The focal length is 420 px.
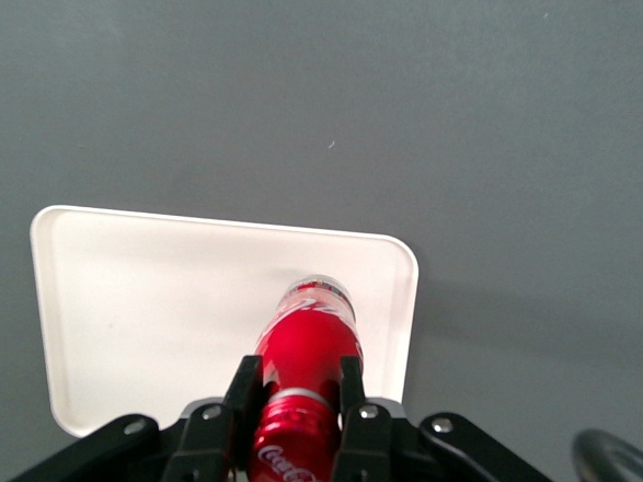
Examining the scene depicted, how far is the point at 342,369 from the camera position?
5.42 inches

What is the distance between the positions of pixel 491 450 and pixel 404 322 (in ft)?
1.037

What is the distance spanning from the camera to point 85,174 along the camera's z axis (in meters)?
0.401

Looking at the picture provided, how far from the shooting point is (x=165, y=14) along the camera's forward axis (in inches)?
14.01

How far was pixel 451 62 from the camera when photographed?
34.3 cm

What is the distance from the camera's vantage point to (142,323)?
437 millimetres

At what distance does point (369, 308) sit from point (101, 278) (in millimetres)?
273

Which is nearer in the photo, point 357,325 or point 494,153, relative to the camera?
point 494,153

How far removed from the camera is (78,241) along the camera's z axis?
0.421 metres

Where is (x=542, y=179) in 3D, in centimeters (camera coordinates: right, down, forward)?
(18.9, -5.3, 35.8)

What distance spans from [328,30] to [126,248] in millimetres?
279

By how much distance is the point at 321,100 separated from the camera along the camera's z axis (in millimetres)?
361

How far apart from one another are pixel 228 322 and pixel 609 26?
41.7cm

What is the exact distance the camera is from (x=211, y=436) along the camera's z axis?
0.102 meters

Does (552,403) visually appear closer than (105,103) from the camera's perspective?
No

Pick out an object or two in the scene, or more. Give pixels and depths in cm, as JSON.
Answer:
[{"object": "tray", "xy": [164, 309], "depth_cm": 43.0}, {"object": "coke bottle", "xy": [305, 376], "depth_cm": 14.4}]

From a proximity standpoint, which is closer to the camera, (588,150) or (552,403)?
(588,150)

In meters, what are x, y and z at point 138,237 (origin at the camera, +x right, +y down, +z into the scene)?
(-0.179, -0.004, 0.413)
